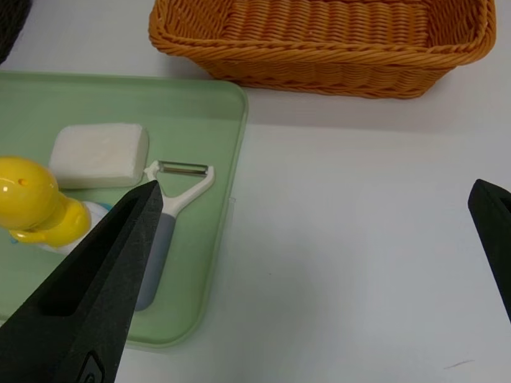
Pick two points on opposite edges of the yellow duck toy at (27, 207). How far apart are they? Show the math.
Physical span ≈ 5.3 cm
Opposite edges: (10, 234), (51, 174)
Apparent span = √((51 - 10)² + (234 - 174)²) = 73 px
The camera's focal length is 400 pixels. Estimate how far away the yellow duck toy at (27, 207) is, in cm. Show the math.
Depth = focal length × physical span / apparent span = 400 × 5.3 / 73 = 29.0 cm
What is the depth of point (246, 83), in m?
0.42
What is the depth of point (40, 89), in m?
0.45
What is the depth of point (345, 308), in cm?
32.3
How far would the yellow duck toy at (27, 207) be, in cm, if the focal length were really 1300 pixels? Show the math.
Depth = focal length × physical span / apparent span = 1300 × 5.3 / 73 = 94.4 cm
